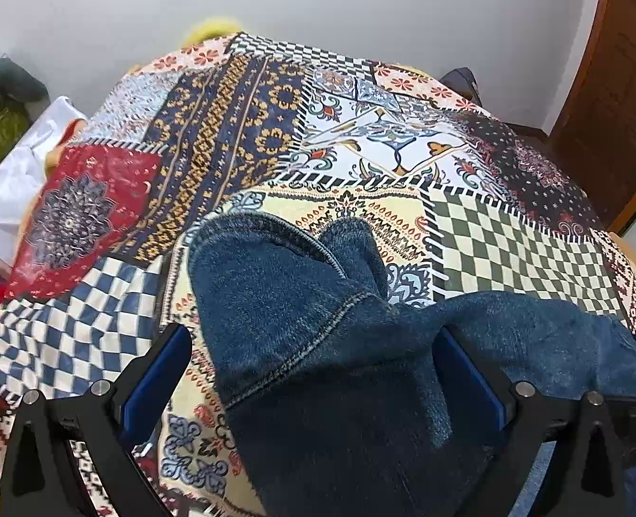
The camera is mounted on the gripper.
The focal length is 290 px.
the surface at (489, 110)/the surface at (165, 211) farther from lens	surface at (489, 110)
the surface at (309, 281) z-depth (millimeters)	106
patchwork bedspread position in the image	(226, 128)
